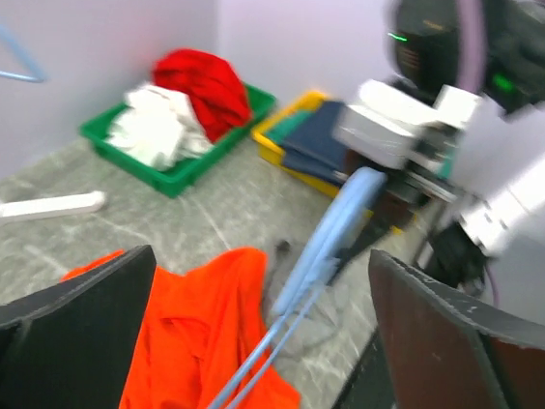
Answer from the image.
Q: Need depth of point 25,239 from the camera. No need to be exact. Spell it out.
A: Sixty-three centimetres
Q: Which object lies further away from the lens, point 463,297 or point 481,382?
A: Point 463,297
Q: Is the gap between the camera and point 347,262 smaller than 50 centimetres?
A: Yes
Q: What's the depth of point 416,207 in this frame? No need to be exact. Spell it out.
A: Thirty centimetres
Q: Find the distance between point 463,297 and point 416,207. No need to be exact. Spell it out.
A: Twenty-one centimetres
Q: In this image, which is closer: point 416,399 or point 335,396?
A: Point 416,399
